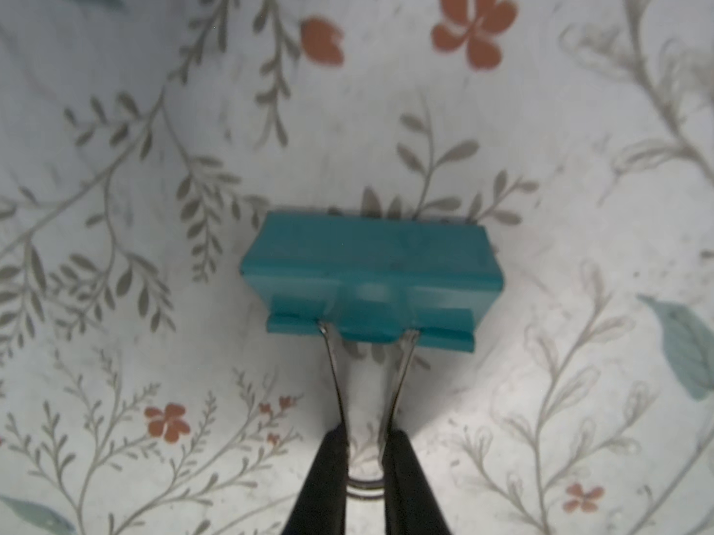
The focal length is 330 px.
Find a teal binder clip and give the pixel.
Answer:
[372, 274]

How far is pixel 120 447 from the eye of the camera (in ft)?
0.36

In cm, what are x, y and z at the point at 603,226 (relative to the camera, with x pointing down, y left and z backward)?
(-0.9, -5.7, -7.4)

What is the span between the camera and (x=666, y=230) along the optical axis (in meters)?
0.07

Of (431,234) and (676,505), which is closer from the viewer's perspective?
(431,234)

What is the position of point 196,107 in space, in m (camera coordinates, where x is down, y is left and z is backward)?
(-0.034, 0.036, -0.075)

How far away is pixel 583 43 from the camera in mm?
63

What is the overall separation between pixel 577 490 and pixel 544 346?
0.157 ft

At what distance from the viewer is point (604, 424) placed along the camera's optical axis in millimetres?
89

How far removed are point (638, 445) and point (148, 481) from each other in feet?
0.49

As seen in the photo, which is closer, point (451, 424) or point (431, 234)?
point (431, 234)

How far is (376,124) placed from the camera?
72 mm

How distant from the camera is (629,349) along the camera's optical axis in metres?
0.08

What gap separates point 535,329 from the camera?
0.08 meters

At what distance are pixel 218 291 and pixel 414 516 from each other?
6.6cm

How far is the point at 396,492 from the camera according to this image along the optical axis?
0.07 metres

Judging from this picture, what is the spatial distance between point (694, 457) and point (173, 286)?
15.1cm

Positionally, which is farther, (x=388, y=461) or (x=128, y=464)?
(x=128, y=464)
